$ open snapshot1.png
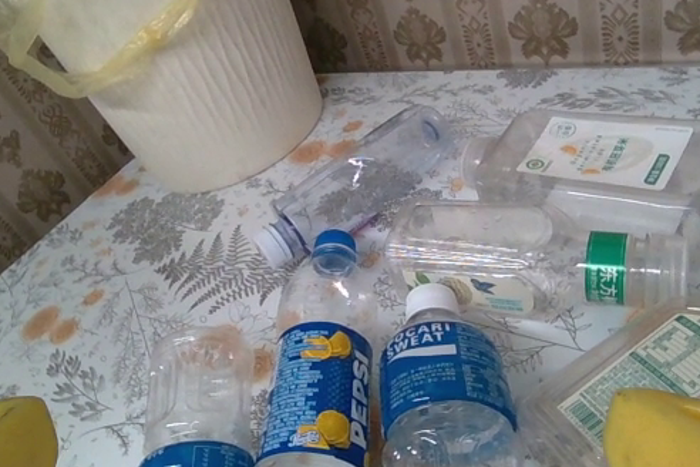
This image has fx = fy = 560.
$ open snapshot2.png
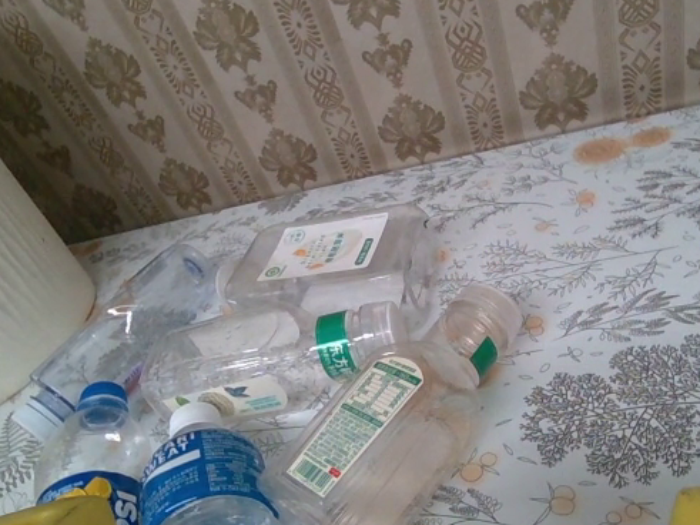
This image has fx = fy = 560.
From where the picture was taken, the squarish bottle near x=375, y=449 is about 24.6 centimeters away.
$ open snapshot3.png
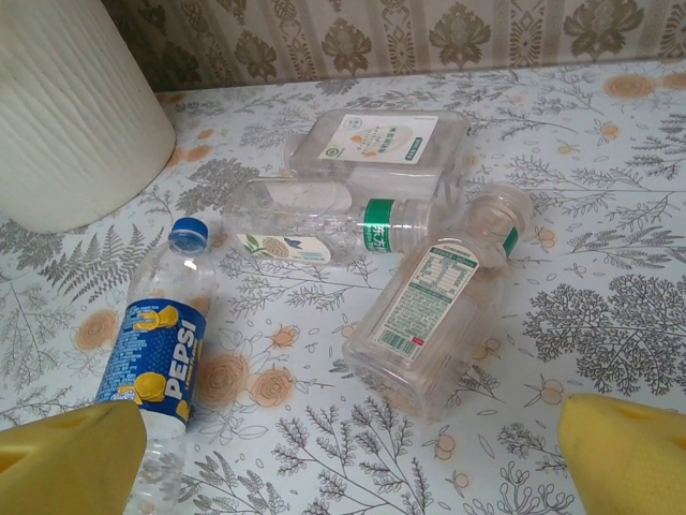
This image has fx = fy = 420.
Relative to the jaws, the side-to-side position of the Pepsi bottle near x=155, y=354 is 12.0 centimeters left.
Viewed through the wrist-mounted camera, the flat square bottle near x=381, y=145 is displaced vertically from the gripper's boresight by 1.0 centimeters up.
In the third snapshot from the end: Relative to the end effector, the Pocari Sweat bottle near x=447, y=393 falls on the right.
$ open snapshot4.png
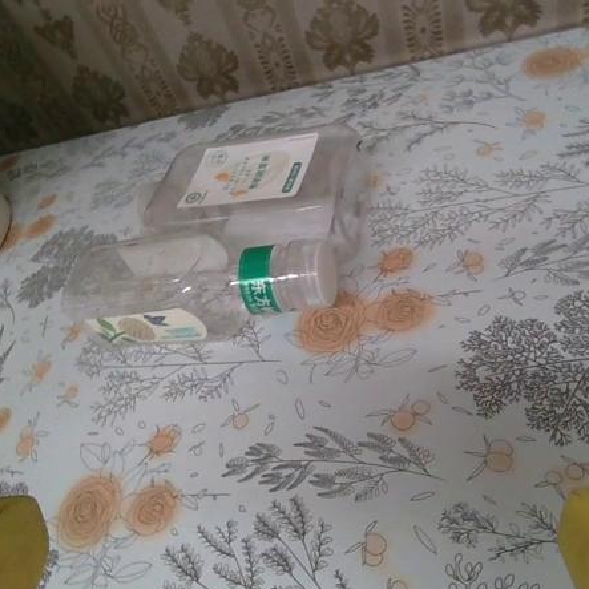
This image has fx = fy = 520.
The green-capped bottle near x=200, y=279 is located 21.0 centimeters from the end effector's fingertips.
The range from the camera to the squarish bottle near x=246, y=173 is 33.7 centimeters.
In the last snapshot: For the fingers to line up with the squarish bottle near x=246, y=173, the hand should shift 3.1 centimeters left.
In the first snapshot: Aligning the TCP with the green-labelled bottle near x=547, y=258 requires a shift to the right.
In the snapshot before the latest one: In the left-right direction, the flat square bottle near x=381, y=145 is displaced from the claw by 2.9 centimeters right.
